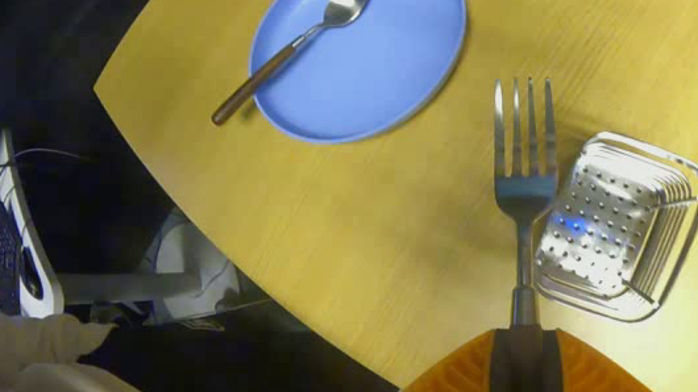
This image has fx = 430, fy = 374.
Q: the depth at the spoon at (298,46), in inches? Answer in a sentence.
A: Measured from the camera, the spoon at (298,46) is 14.5 in away.
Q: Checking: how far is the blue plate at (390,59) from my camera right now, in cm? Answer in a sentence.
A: The z-distance from the camera to the blue plate at (390,59) is 34.2 cm.
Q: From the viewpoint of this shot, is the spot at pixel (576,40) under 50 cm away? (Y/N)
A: Y.
